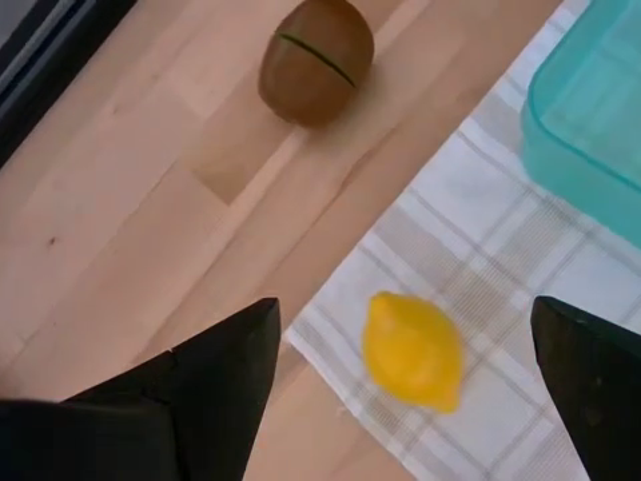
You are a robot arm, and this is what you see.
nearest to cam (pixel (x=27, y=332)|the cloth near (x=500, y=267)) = cloth near (x=500, y=267)
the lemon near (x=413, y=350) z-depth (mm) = 176
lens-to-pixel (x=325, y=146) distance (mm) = 239
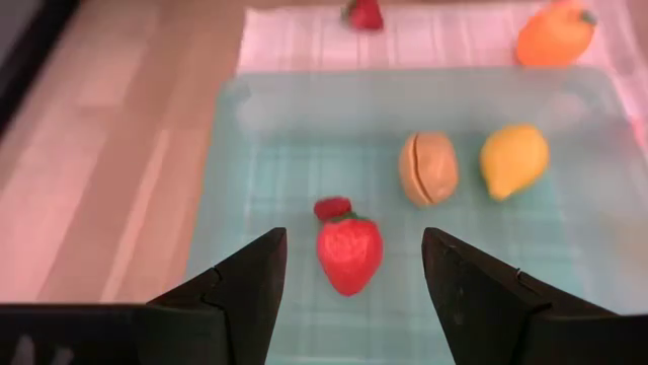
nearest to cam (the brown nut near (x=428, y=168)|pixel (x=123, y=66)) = brown nut near (x=428, y=168)
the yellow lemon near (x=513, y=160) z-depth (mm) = 219
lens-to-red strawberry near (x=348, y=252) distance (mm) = 192
